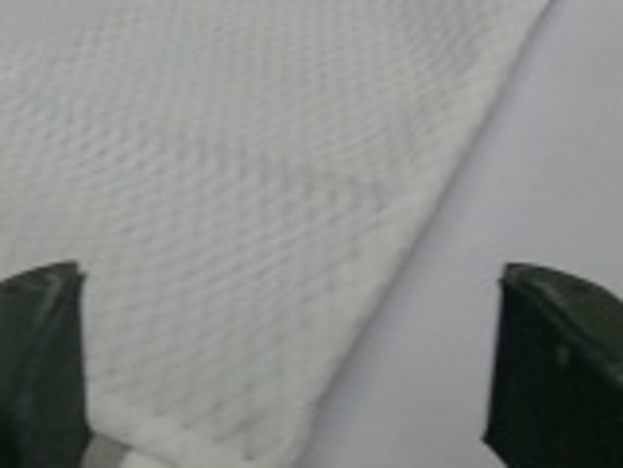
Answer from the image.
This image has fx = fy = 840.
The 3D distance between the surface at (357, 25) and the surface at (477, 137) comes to seven centimetres.
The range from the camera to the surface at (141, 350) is nineteen centimetres.
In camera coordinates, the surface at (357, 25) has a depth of thirty centimetres.
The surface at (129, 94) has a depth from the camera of twenty-seven centimetres.
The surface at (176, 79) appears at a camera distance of twenty-eight centimetres.
